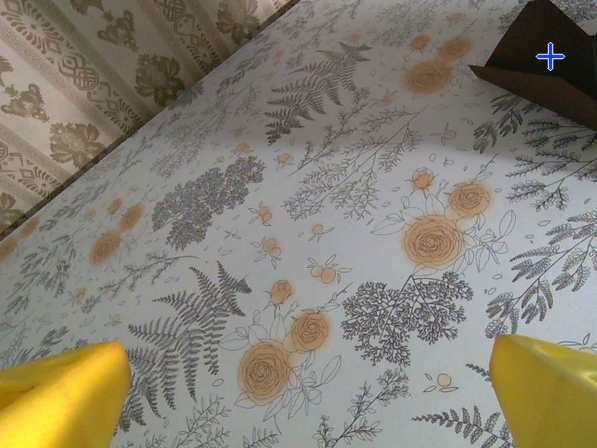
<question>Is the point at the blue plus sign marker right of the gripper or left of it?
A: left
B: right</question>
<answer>B</answer>
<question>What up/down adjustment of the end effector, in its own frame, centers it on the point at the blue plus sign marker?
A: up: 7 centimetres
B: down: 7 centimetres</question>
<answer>A</answer>
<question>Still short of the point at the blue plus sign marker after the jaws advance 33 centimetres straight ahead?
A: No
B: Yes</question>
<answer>A</answer>
